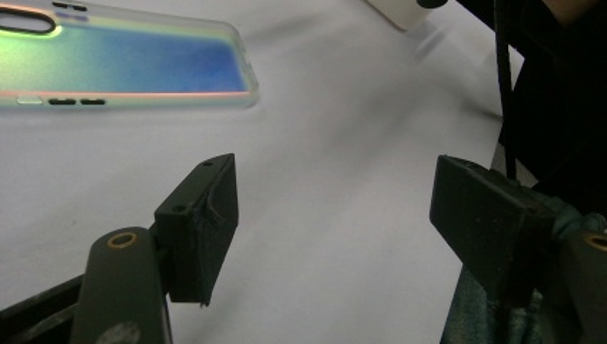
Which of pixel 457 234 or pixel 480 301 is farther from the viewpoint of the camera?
pixel 480 301

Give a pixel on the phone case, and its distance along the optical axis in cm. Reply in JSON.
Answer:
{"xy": [129, 60], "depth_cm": 19.4}

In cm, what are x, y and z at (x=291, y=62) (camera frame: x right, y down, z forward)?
(-1.0, -9.1, 25.7)

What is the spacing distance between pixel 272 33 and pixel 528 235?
0.250m

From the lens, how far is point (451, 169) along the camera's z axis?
0.302 ft

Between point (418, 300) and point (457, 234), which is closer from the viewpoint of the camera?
point (457, 234)

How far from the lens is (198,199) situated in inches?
2.88

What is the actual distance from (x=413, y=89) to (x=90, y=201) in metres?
0.285

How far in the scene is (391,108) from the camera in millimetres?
281

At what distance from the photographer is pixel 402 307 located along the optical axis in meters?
0.185

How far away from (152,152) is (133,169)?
1.4 cm

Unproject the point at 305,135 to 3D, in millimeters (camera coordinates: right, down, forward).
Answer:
(1, -26, 223)

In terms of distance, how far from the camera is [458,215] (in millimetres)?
89

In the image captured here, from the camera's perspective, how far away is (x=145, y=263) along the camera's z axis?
0.199 feet

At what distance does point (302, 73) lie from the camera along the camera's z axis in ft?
0.839

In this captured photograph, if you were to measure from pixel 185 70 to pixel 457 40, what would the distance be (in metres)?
0.370

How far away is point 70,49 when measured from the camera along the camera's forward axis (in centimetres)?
18.1

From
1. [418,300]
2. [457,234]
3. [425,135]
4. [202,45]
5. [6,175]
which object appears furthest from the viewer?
[425,135]
